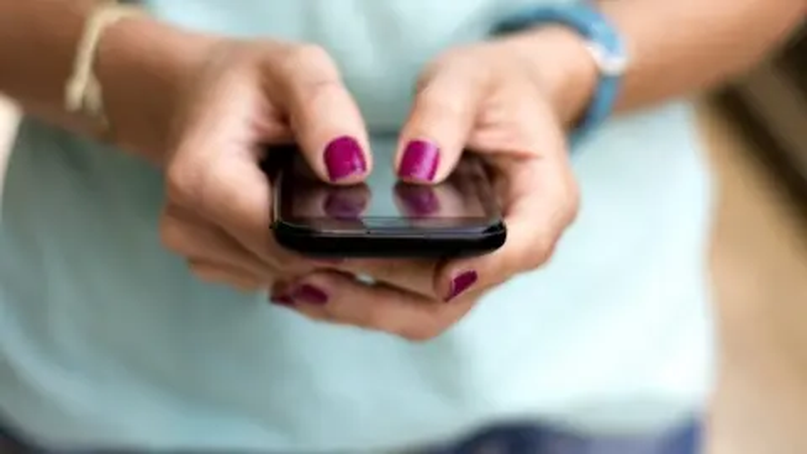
> what depth is the smartphone at
Measure in inches. Format: JSON
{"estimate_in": 24.5}
